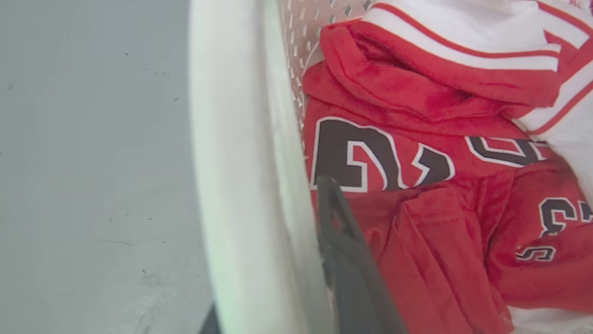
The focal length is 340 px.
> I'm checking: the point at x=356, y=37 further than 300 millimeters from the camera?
no
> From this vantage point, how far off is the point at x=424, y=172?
approx. 198 millimeters
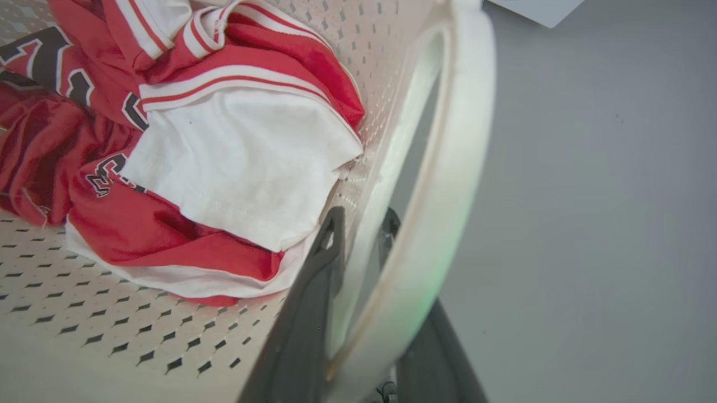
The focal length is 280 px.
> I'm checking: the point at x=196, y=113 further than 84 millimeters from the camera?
yes
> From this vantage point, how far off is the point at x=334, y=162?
approx. 208 millimeters
